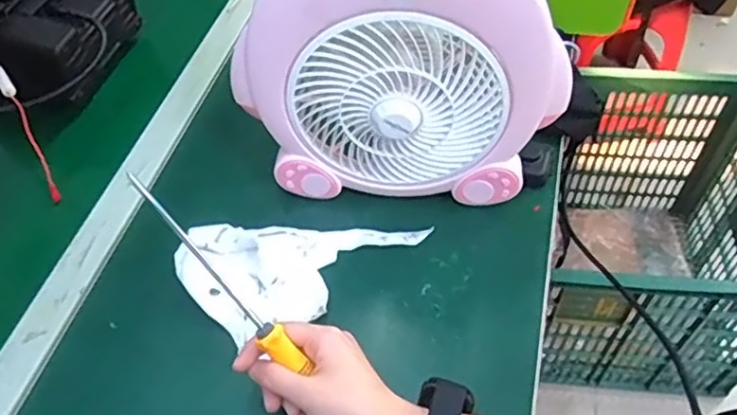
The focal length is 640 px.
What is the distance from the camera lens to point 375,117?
0.53m

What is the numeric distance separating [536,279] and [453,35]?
9.44 inches

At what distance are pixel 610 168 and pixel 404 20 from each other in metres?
0.98

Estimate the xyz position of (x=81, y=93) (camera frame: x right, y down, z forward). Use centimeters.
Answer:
(-32.0, -12.8, 71.0)

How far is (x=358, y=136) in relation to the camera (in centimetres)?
55.4

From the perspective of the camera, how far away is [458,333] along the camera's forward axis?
0.54 m

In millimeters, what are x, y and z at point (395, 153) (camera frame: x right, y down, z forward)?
(24, -48, 570)

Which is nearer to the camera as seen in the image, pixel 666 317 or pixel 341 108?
pixel 341 108

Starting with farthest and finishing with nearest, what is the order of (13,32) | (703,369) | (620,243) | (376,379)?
(620,243), (703,369), (13,32), (376,379)

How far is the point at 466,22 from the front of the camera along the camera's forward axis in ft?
1.55

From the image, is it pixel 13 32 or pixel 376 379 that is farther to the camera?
pixel 13 32

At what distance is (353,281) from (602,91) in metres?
0.78

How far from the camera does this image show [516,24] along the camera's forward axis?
0.46 metres

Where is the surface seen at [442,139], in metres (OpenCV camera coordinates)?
(0.065, -0.059, 0.552)

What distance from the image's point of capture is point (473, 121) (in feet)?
1.74

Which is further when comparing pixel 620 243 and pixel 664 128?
pixel 620 243

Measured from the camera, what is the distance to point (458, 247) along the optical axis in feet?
1.93

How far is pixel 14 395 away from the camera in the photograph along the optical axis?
20.16 inches

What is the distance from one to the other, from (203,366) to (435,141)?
0.27 meters

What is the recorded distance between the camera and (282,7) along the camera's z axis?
477mm

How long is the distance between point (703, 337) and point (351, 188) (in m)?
0.74

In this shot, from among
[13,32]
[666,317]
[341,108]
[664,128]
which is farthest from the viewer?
[664,128]
